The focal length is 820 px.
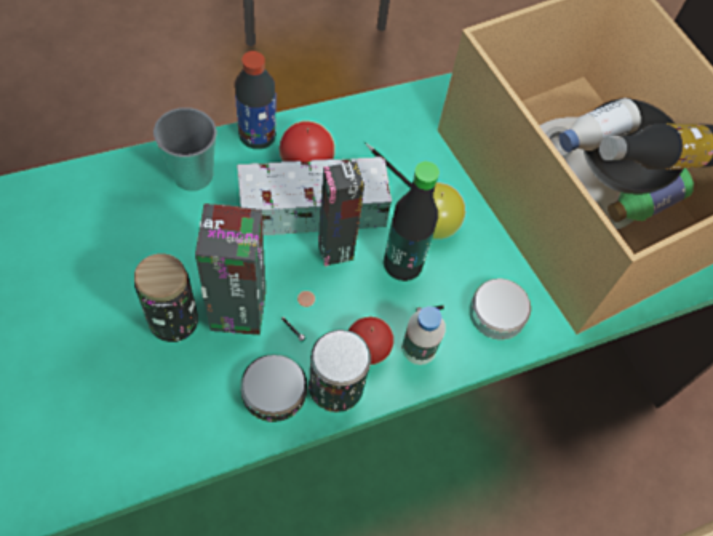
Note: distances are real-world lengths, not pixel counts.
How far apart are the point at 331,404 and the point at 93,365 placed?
1.033 ft

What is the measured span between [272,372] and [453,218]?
1.103ft

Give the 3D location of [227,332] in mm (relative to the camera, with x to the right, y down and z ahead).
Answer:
(-173, 87, 1123)

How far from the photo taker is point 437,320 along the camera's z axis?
1.045 meters

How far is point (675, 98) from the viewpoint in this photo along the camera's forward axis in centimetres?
121.5

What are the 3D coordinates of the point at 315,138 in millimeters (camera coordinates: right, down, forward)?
(-58, -186, 1201)

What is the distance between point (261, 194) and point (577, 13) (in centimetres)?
54.3

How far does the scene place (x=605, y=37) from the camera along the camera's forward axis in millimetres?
1310

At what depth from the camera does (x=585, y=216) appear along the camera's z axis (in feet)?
3.368

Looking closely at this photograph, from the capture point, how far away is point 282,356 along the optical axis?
3.540 ft

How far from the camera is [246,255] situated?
3.099ft

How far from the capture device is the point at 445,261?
1.205 m

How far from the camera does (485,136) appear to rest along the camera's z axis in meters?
1.184

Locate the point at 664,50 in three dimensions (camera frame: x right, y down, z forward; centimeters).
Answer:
(45.7, -32.3, 120.0)

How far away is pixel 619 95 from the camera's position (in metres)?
1.330
